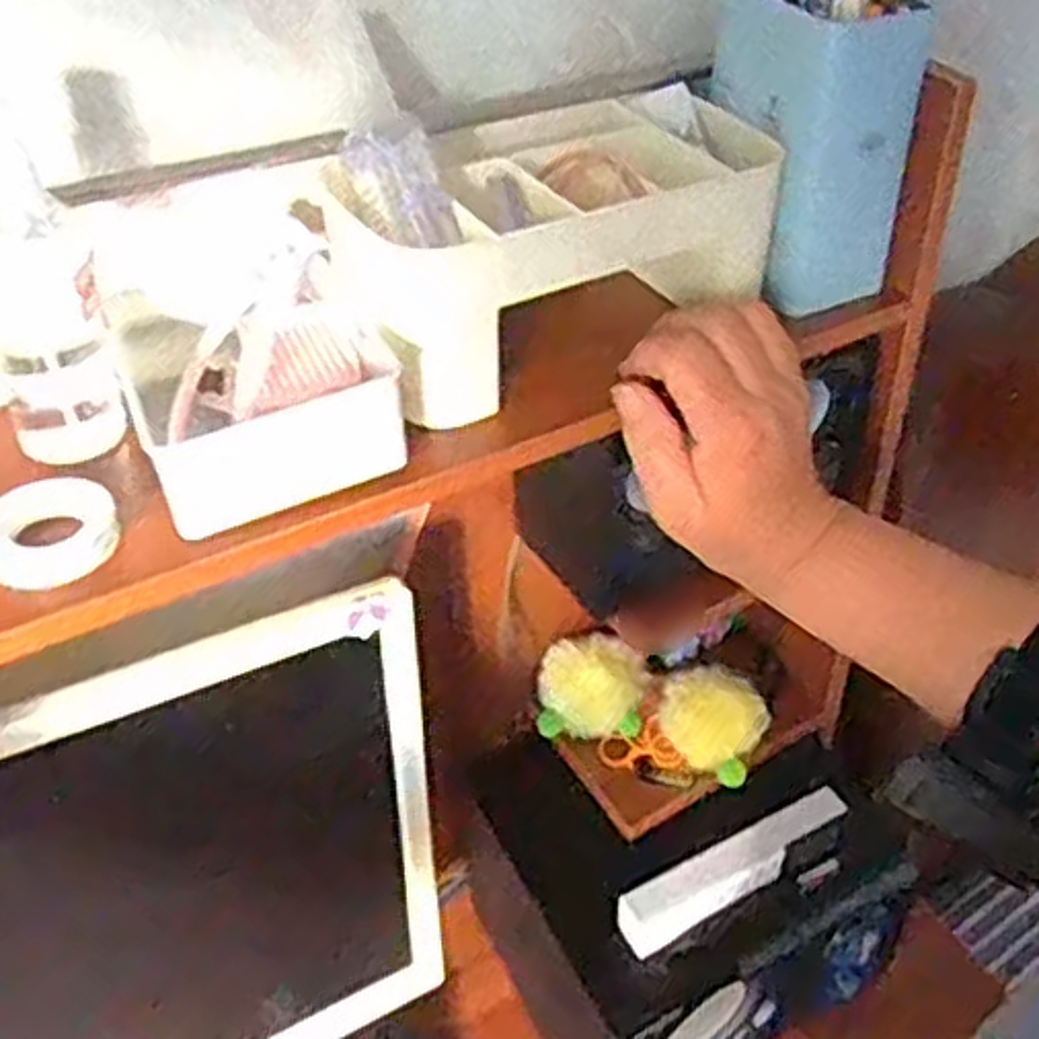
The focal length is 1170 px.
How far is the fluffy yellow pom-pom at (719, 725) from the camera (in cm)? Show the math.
Edge pixels: (720, 664), (720, 784)
Actual size: about 7.6 cm
Size in pixels = 784 - 664 = 120 px
Depth = focal length * actual size / size in pixels = 1170 * 7.6 / 120 = 74.1 cm
